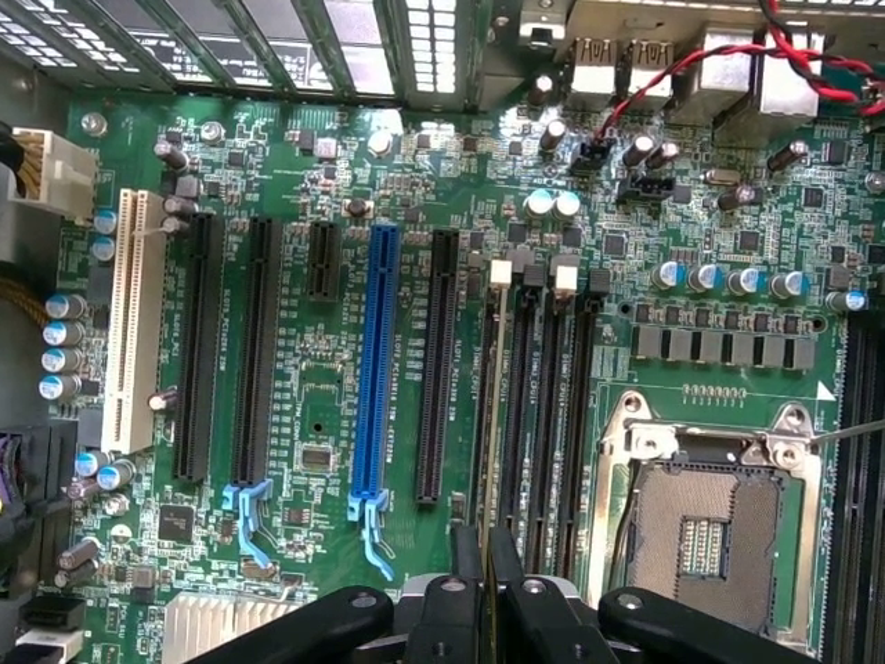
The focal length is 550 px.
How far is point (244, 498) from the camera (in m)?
0.18
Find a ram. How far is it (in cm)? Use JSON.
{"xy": [484, 415], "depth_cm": 18.8}
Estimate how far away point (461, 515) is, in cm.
18.9
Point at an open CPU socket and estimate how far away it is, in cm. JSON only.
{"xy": [714, 533], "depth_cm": 18.6}
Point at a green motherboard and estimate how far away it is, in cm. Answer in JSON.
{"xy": [733, 223], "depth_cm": 18.7}
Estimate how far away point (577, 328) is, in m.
0.19
